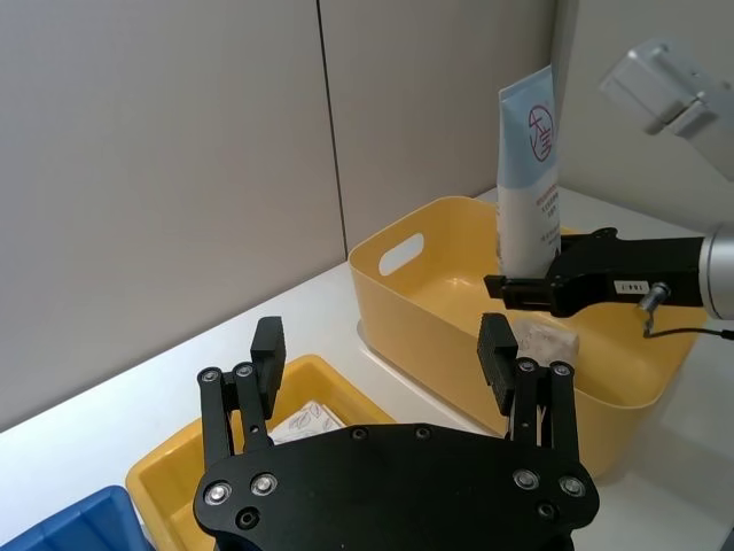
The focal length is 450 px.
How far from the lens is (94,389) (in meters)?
0.49

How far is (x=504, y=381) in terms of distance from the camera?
153 mm

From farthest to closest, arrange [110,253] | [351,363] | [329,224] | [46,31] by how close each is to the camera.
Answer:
[329,224] → [351,363] → [110,253] → [46,31]

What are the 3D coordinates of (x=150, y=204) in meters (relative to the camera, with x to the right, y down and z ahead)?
(-0.215, -0.072, 0.449)

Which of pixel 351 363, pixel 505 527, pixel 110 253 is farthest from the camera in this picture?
pixel 351 363

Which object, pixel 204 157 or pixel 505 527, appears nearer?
pixel 505 527

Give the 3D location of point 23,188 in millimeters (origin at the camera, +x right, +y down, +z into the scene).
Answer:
(-282, -73, 369)

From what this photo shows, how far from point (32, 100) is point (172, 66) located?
0.379ft

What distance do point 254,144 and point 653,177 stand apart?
0.65m

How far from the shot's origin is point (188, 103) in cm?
43.0

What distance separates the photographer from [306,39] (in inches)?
19.05

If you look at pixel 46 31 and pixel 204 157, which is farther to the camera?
pixel 204 157

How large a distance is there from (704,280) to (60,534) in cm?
43.7

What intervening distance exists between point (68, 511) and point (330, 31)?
503mm

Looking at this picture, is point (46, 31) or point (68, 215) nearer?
point (46, 31)

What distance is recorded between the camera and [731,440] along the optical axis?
0.41 m

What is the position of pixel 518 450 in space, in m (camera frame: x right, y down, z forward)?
(0.040, 0.045, 0.117)

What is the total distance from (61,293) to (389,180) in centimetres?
44.0

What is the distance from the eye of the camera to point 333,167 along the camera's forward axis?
0.59 meters

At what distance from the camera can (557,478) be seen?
0.360ft

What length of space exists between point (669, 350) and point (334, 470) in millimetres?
439

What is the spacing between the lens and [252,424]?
0.14m

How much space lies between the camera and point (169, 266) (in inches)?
19.43
